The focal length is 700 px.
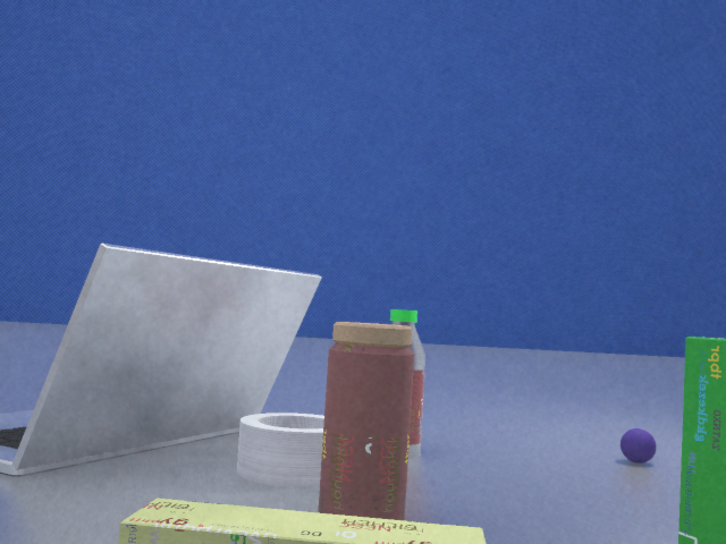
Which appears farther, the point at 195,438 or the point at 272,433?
the point at 195,438

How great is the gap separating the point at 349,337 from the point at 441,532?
0.154m

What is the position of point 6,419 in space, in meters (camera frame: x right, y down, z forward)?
(-0.399, 0.165, 0.784)

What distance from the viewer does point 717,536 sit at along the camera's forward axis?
0.297 meters

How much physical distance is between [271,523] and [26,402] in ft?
2.439

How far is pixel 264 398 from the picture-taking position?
0.875m

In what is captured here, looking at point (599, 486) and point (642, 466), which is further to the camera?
point (642, 466)

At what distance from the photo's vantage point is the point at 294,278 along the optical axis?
31.77 inches

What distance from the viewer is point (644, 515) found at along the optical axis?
596 mm

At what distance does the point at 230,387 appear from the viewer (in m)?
0.800

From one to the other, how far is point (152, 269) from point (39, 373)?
878 millimetres

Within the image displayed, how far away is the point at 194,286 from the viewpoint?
0.669m

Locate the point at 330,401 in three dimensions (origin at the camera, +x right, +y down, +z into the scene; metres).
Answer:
(-0.023, 0.092, 0.495)

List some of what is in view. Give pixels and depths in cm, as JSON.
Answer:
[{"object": "ball", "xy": [638, 445], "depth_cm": 80.9}, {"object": "laptop", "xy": [158, 358], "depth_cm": 67.3}, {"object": "jar", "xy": [366, 421], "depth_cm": 47.9}]

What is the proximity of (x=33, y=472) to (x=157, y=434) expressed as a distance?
0.465ft

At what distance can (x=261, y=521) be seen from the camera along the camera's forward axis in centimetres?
37.8

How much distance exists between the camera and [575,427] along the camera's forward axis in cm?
107.5
